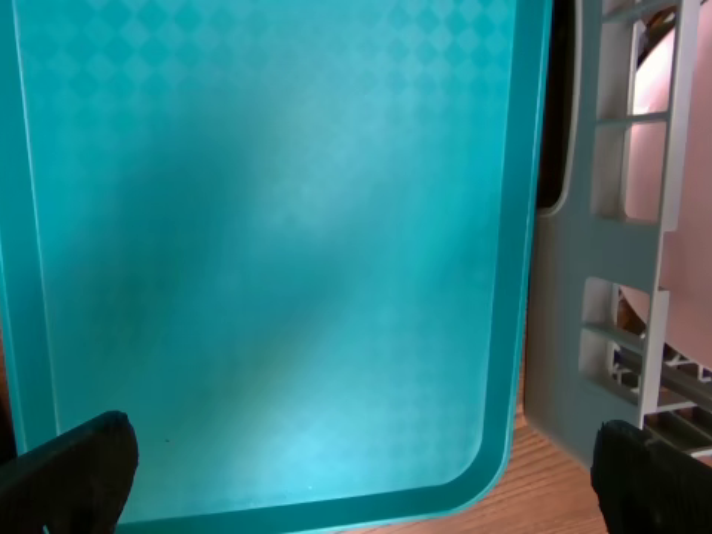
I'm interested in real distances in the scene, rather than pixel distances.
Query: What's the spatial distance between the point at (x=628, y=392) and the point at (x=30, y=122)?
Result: 356 mm
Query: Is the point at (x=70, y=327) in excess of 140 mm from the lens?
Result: yes
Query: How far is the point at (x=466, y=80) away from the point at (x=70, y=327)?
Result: 275 mm
